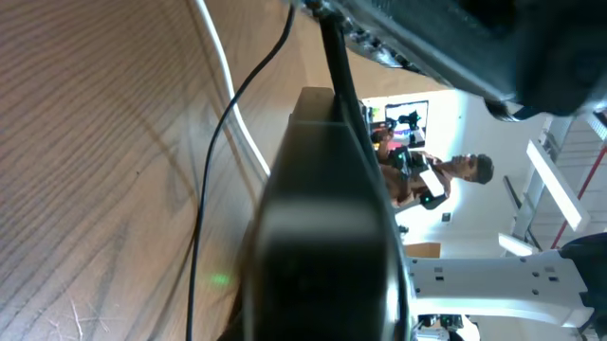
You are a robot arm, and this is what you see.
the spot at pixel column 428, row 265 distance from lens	33.6 centimetres
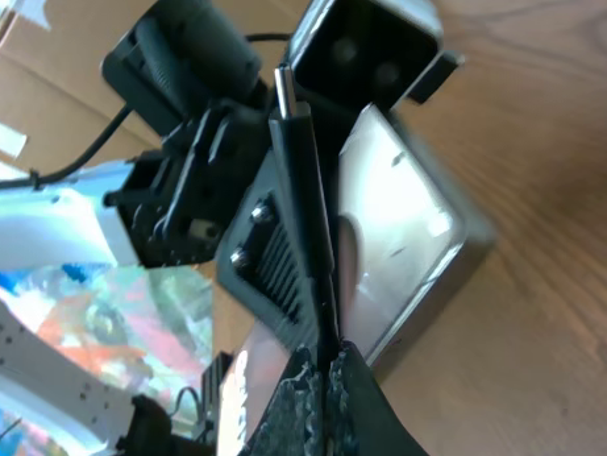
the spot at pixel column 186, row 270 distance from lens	105.5 centimetres
